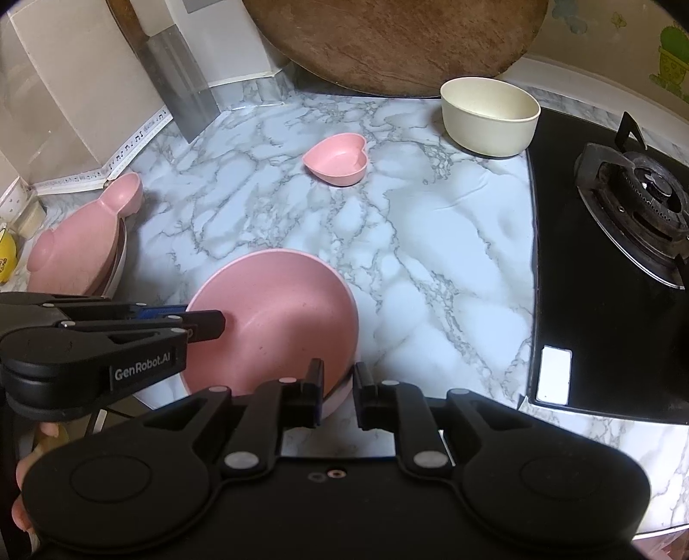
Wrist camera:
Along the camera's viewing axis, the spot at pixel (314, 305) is 7.5 inches out.
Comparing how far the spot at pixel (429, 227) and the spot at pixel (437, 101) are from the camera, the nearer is the spot at pixel (429, 227).
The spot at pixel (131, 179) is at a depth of 12.0 inches.
